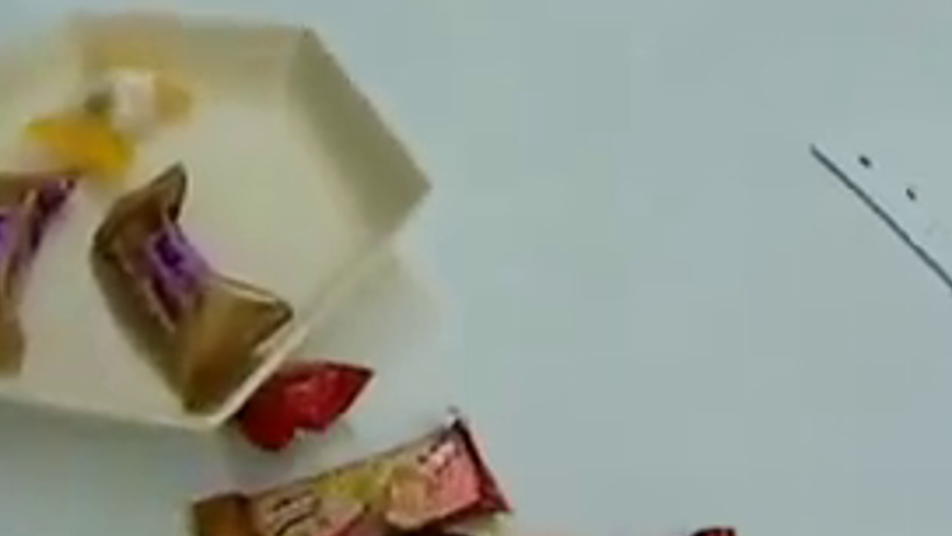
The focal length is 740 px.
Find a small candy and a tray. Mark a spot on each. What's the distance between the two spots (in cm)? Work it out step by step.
Small candy: at (309, 394), depth: about 20.9 cm
Tray: at (302, 176), depth: about 28.7 cm
Gap across the image: about 7.2 cm
Depth gap = 28.7 - 20.9 = 7.8 cm
Total distance = sqrt(gap across the image^2 + depth gap^2) = sqrt(7.2^2 + 7.8^2) = 10.6 cm
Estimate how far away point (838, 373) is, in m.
0.259
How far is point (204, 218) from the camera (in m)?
0.267
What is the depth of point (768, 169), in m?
0.345
